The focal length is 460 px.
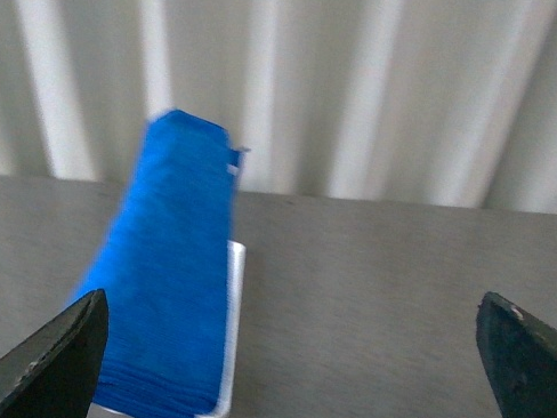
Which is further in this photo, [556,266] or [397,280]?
[556,266]

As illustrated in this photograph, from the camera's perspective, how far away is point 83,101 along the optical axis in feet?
2.086

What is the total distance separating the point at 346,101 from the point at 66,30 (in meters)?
0.386

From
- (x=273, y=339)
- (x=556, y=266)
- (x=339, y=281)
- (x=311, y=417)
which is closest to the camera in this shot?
(x=311, y=417)

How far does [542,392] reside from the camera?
3.31 inches

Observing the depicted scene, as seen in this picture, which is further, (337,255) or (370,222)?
(370,222)

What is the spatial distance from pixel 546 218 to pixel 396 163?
0.248 meters

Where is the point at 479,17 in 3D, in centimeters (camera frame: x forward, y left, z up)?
(60.5, -26.0, 24.7)

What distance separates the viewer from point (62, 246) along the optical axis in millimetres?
551

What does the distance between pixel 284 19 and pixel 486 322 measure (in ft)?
1.739

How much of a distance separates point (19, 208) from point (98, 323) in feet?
2.005

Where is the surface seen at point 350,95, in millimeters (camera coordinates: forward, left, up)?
(640, -100, 157)

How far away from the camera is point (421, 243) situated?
634 millimetres

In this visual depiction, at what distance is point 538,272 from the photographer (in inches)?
23.81

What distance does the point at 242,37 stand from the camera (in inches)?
23.75

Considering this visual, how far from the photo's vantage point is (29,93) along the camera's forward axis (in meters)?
0.647

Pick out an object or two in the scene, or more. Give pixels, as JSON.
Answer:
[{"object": "towel", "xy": [169, 276]}]

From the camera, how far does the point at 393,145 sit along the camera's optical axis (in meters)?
0.691
